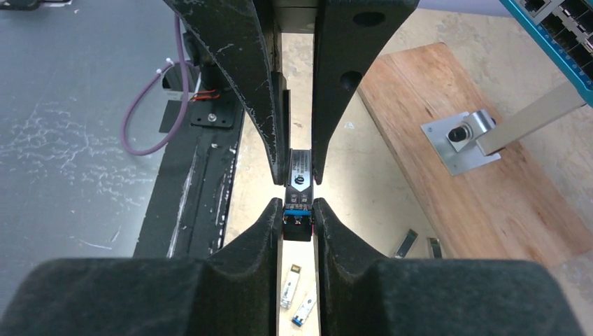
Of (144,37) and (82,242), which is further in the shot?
(144,37)

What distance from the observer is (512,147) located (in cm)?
51.1

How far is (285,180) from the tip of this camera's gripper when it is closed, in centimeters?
2.8

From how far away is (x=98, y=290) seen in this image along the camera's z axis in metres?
0.03

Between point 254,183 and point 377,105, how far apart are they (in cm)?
25.3

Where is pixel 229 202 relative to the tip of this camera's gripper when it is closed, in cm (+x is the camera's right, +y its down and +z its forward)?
(-10.4, 1.8, 29.8)

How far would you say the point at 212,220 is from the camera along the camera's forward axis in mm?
430

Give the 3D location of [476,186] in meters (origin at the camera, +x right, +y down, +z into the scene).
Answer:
(0.272, 0.022, 0.471)

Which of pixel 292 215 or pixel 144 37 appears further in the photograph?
pixel 144 37

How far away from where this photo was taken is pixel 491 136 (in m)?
0.42

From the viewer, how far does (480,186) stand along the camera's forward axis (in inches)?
18.55

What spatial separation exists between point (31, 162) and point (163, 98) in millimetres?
210

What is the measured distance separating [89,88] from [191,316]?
2.007 ft

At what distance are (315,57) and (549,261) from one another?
1.648 feet

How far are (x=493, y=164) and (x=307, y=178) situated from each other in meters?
0.46

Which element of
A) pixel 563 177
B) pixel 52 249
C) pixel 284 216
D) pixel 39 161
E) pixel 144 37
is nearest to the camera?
pixel 284 216

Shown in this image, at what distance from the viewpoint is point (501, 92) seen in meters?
0.58

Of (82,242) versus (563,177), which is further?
(563,177)

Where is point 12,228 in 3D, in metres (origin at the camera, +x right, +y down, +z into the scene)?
(-0.387, 0.075, 0.402)

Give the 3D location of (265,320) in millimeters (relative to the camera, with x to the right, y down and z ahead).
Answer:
(-9, 38, 77)

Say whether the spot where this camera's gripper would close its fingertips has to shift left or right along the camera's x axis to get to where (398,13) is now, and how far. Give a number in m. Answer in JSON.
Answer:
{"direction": "right", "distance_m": 0.027}

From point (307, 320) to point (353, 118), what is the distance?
0.33 m

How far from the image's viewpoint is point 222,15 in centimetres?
7.9

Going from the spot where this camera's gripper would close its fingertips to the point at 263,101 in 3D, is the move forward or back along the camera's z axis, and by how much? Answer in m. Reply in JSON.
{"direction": "back", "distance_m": 0.031}

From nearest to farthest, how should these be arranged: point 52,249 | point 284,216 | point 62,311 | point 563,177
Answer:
point 62,311 < point 284,216 < point 52,249 < point 563,177

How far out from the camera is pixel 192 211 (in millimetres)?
431

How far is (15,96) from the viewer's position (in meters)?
0.49
